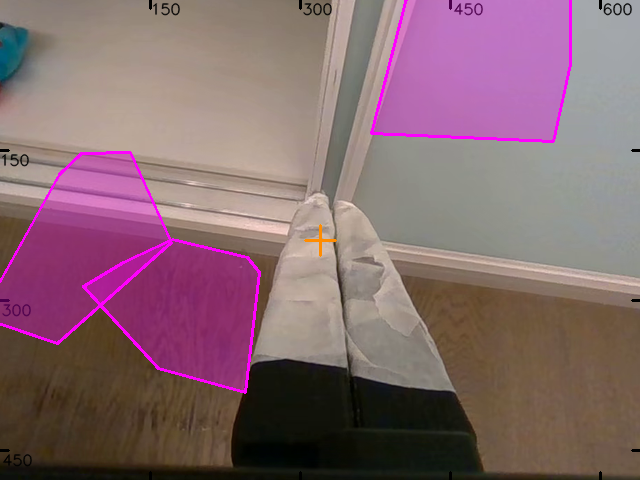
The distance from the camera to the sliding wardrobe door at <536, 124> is 42.2 cm.
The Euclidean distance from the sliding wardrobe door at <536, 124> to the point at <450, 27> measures 14.0 cm.
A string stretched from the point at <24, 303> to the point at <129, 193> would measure 23.1 cm.
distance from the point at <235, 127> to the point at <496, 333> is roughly 52.6 cm
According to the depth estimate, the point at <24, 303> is 65.2 cm from the camera.
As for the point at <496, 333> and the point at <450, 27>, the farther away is the point at <496, 333>.
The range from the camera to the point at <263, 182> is 70.0 cm.
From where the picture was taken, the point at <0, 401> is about 59.7 cm away.
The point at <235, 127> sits 72.4 cm from the camera.
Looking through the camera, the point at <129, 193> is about 66.9 cm away.
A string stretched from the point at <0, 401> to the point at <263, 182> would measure 48.8 cm.
